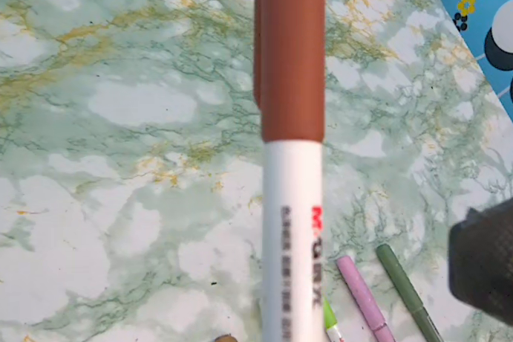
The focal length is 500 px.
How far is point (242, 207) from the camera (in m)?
0.39
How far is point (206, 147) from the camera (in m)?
0.40
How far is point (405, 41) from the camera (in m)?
0.66
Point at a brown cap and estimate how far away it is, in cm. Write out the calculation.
Location: (294, 12)
Edges: (254, 11), (325, 11)
Size in the image = 325 - 254 = 71 px
Actual size ≈ 1.2 cm
Depth = focal length · actual size / size in the image = 500 · 1.2 / 71 = 8.5 cm
